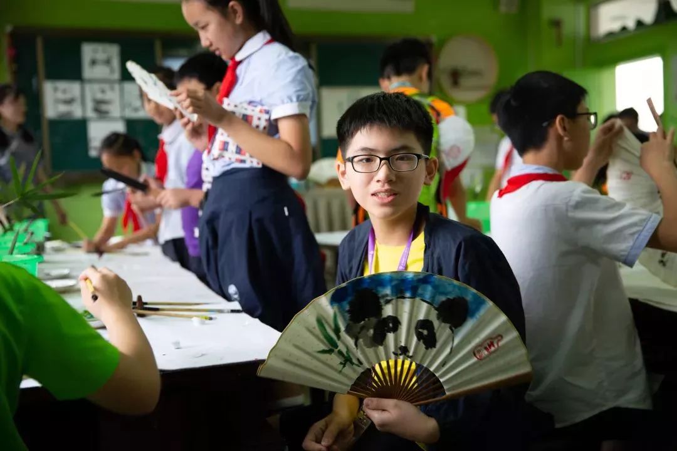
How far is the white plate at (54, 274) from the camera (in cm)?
213.9
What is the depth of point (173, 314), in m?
1.454
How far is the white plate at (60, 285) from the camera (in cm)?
186.1
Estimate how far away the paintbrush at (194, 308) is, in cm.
147.9
